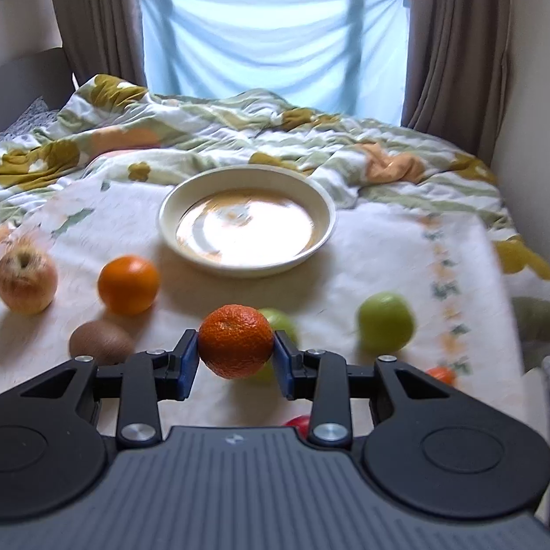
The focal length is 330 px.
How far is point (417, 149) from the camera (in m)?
0.94
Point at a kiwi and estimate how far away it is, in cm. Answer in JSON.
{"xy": [100, 341], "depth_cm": 23.0}
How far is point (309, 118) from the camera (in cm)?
110.0
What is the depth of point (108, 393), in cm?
8.7
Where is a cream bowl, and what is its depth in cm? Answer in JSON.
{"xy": [185, 201], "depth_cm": 39.9}
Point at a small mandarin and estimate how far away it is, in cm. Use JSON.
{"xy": [235, 347], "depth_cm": 12.7}
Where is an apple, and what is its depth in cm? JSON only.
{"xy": [26, 281], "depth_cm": 26.3}
